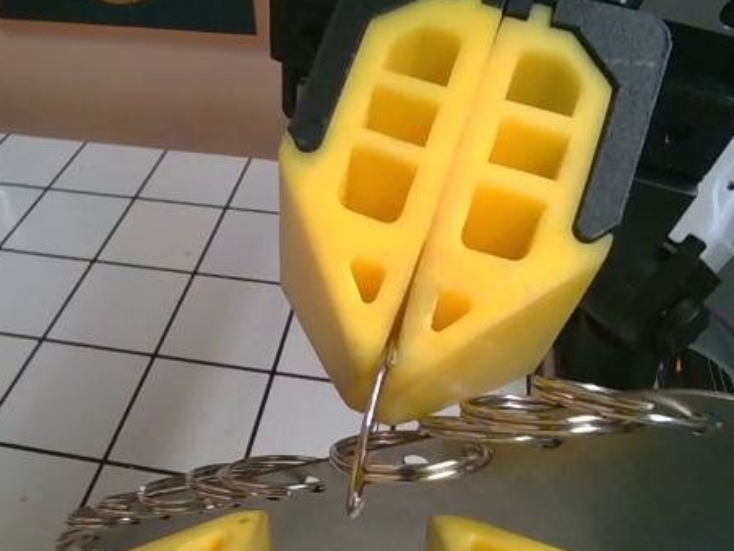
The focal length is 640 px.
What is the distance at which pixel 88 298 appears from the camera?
1.834ft

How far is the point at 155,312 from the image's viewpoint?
21.58 inches

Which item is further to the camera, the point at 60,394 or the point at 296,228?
the point at 60,394

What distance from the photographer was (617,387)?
1.487 feet

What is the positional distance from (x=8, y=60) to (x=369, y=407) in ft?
2.804

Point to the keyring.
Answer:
[427, 472]

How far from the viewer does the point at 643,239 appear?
15.4 cm

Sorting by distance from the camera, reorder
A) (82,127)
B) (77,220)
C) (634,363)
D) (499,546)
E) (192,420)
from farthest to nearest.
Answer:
(82,127) > (77,220) > (192,420) > (634,363) > (499,546)

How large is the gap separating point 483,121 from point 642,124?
2.3cm

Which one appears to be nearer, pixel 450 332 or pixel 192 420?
pixel 450 332

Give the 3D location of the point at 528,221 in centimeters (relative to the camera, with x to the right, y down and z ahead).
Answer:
(2.4, -0.8, 9.6)

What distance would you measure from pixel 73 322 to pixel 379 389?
1.696 feet

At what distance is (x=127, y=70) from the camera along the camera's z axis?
29.61 inches

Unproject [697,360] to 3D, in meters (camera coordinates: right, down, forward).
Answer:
(0.265, 0.068, 0.523)

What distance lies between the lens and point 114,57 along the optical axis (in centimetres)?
74.5

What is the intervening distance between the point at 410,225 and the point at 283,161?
0.022m

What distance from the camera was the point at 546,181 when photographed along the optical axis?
9.5 centimetres

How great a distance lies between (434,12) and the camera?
0.105 meters
